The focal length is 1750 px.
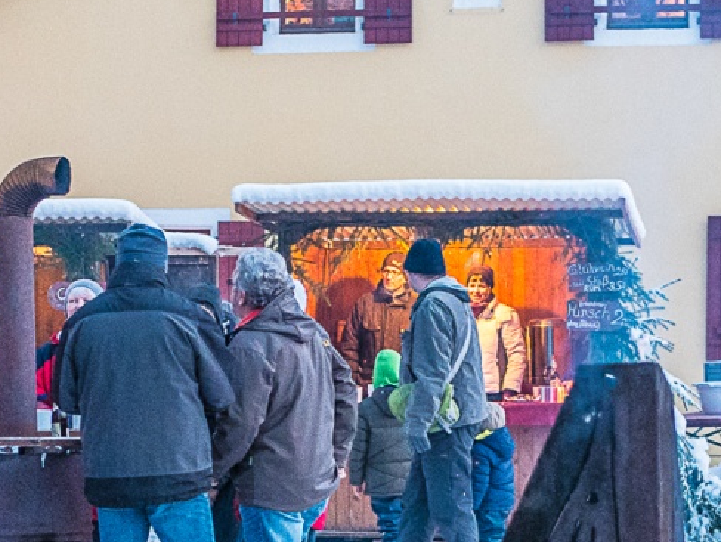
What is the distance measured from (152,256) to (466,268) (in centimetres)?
677

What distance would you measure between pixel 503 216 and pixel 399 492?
9.35 feet

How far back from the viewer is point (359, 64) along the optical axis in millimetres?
15773

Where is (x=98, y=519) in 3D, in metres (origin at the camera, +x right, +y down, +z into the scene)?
(-0.94, 0.89, 6.29)

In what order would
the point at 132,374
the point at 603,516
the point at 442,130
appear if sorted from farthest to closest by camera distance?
the point at 442,130, the point at 132,374, the point at 603,516

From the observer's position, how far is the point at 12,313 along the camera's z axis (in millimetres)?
7003

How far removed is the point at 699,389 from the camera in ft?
45.6

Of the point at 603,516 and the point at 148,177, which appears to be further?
the point at 148,177

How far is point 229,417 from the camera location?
6.37 metres

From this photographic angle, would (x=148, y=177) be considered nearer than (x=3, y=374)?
No

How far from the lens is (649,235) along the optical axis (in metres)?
15.3

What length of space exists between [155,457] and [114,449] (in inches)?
5.6

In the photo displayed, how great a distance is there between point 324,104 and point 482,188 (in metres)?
4.14

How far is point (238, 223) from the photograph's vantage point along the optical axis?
15350 mm

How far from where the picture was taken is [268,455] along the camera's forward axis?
637 cm

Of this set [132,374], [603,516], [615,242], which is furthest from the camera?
[615,242]

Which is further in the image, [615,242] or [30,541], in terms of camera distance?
[615,242]

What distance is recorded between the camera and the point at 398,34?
1567cm

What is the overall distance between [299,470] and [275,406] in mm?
249

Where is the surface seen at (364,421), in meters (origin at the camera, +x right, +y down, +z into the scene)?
(0.02, 0.87, 10.07)

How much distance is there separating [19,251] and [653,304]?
6345mm

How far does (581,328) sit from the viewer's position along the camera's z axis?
12162mm

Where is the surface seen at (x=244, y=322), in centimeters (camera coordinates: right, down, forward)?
(-43, 19, 658)
